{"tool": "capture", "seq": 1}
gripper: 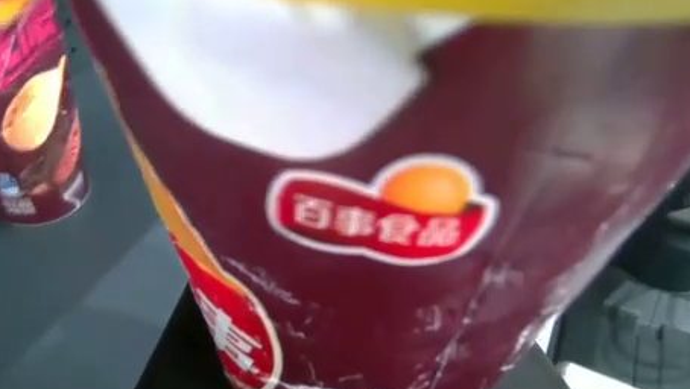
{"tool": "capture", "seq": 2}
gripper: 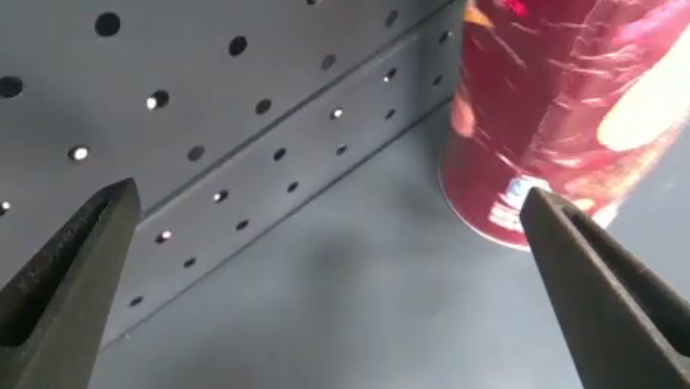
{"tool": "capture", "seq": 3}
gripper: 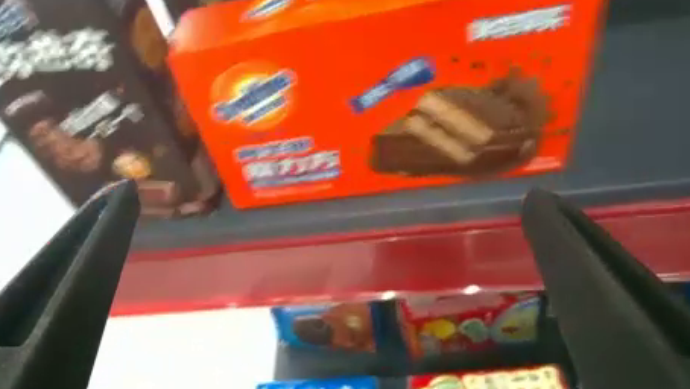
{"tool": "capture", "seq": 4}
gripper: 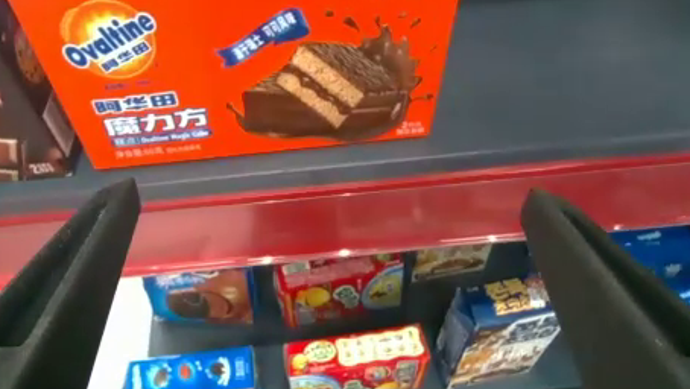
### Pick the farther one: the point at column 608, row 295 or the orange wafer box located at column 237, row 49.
The orange wafer box located at column 237, row 49.

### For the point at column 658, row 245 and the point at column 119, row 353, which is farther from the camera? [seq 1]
The point at column 658, row 245.

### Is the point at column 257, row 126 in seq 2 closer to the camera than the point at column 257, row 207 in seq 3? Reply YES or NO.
YES.

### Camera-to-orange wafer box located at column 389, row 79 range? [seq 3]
About 21.7 cm.

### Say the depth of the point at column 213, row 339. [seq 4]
About 58.7 cm.

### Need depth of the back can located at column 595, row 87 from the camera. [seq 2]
About 13.6 cm.

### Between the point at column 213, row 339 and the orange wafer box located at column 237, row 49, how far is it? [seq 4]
About 46.3 cm.

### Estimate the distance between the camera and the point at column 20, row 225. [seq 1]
About 29.9 cm.

